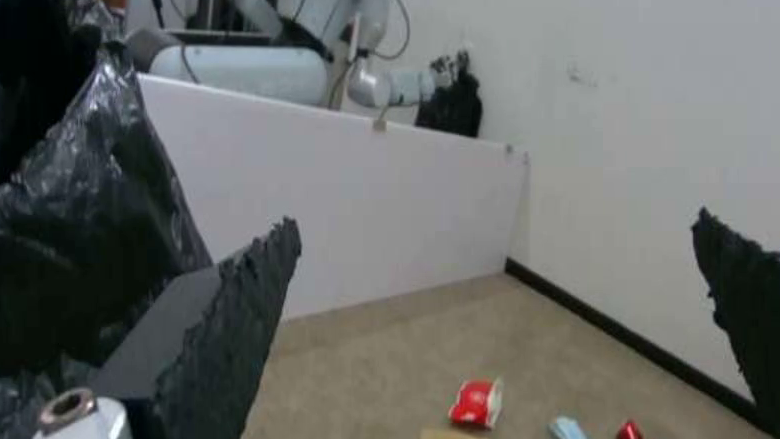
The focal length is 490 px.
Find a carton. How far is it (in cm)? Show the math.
Location: (478, 402)
Edges: (452, 405), (501, 405)
Size in pixels = 501 − 452 = 49 px
True size ≈ 11.2 cm
Distance = focal length × true size / size in pixels = 490 × 11.2 / 49 = 112.0 cm
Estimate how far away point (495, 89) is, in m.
2.087
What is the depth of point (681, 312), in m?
1.669
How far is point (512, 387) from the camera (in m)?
1.278
